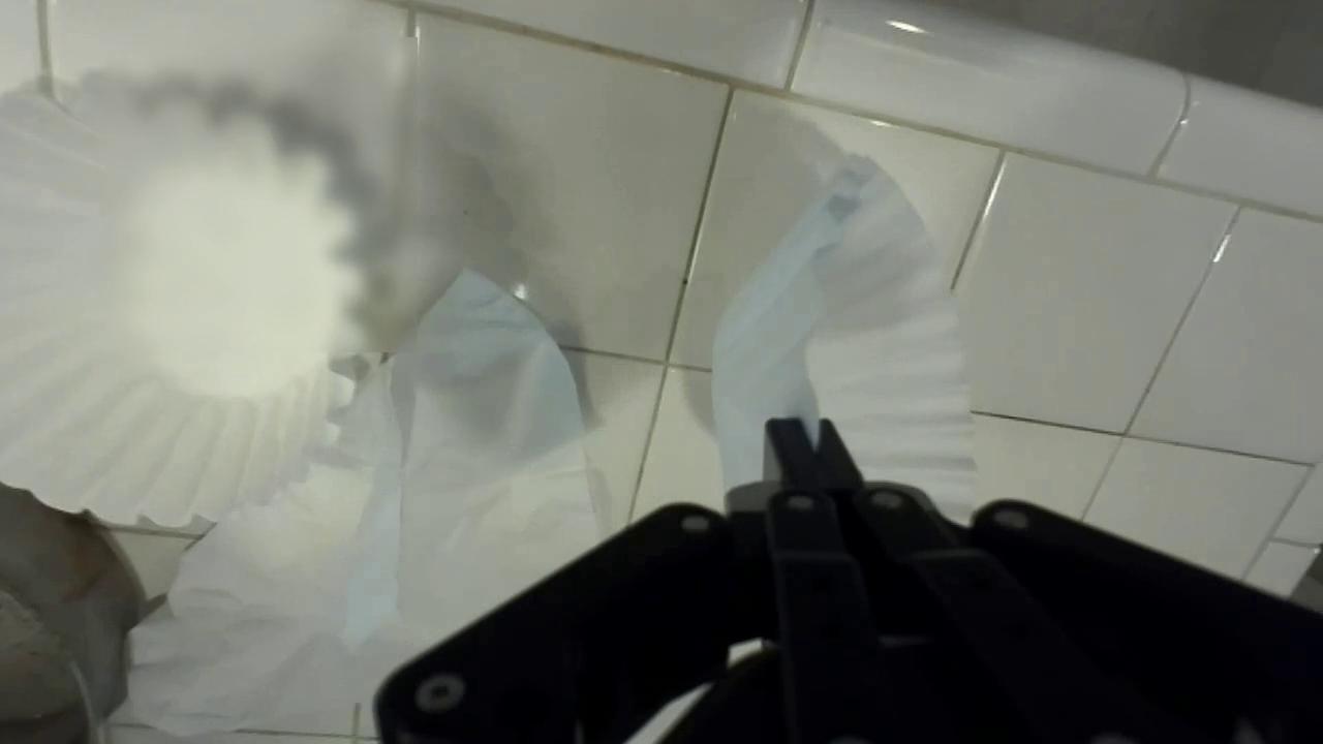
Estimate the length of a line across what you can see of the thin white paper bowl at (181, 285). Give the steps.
Real span ≈ 14.9 cm
Edges: (179, 96), (179, 524)
Span in pixels = 524 - 96 = 428 px
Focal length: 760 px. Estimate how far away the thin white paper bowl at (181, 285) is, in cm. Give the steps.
Distance from the camera = focal length × real span / span in pixels = 760 × 14.9 / 428 = 26.5 cm
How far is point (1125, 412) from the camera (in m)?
0.360
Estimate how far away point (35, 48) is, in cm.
24.9
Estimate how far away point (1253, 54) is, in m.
1.288
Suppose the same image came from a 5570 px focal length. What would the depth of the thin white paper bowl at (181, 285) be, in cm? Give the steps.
Distance from the camera = focal length × real span / span in pixels = 5570 × 14.9 / 428 = 193.9 cm
